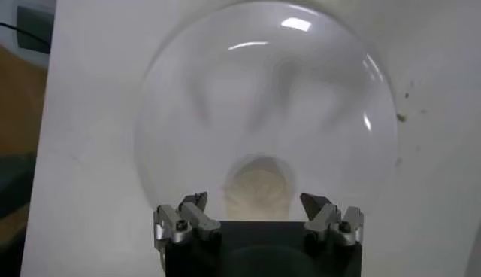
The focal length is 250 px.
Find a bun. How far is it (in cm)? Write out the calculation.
Pixel: (257, 188)
Edge pixels: (225, 195), (290, 195)
Size in the image = 290 - 225 = 65 px
True size ≈ 8.3 cm
Depth = focal length * true size / size in the image = 250 * 8.3 / 65 = 31.9 cm
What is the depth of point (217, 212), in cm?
32.1
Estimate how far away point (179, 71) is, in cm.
28.8
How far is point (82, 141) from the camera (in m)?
0.307
